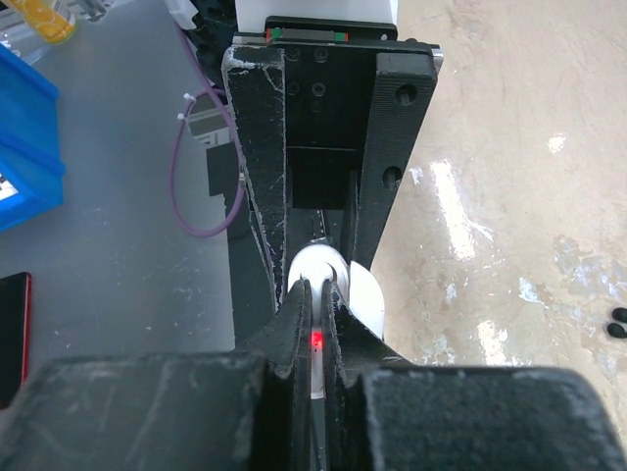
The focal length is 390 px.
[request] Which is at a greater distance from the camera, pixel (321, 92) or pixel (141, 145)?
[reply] Pixel (141, 145).
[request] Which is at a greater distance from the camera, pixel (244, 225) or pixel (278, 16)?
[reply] Pixel (244, 225).
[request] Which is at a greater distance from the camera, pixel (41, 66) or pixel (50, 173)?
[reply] Pixel (41, 66).
